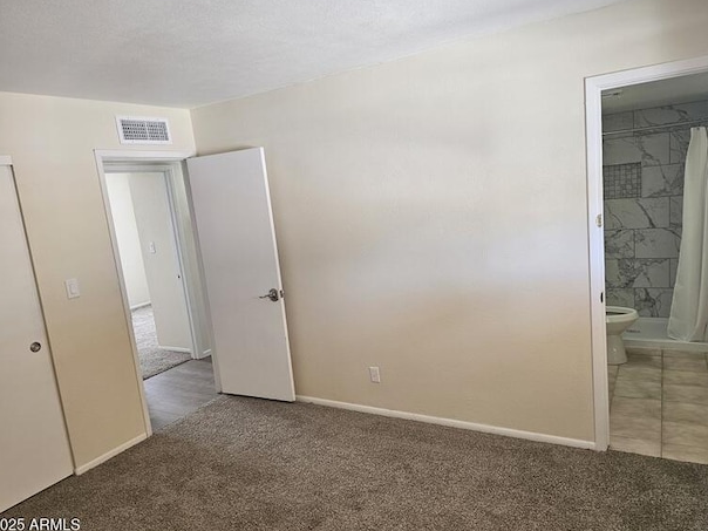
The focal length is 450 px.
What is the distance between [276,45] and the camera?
7.70ft

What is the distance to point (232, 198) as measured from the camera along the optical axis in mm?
3518

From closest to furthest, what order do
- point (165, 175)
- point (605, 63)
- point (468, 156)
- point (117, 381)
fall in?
1. point (605, 63)
2. point (468, 156)
3. point (117, 381)
4. point (165, 175)

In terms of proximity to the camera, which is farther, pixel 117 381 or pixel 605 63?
pixel 117 381

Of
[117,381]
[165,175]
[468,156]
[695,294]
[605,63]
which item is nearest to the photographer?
[605,63]

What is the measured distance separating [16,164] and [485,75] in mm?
2746

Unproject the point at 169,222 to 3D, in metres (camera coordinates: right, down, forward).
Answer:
(-1.99, -0.47, 4.93)

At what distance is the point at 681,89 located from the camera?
365 centimetres

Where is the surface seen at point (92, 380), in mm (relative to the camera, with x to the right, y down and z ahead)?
(-1732, 760, 3028)

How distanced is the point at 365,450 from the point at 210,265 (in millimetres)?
1950

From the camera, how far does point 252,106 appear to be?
3.41 m

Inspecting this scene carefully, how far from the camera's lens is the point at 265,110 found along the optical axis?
3.36m

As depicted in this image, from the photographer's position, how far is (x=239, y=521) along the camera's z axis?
2.30m

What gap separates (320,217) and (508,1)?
1765mm

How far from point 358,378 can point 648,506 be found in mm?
1875

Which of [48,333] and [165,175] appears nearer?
[48,333]

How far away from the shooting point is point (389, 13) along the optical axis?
6.75 ft

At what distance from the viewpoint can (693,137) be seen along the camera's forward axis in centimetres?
389

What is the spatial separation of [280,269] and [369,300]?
80 centimetres

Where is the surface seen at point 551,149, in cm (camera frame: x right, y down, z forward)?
(106, -63, 244)

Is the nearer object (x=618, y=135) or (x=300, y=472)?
(x=300, y=472)

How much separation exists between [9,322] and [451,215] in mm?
2660

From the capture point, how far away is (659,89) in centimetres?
358
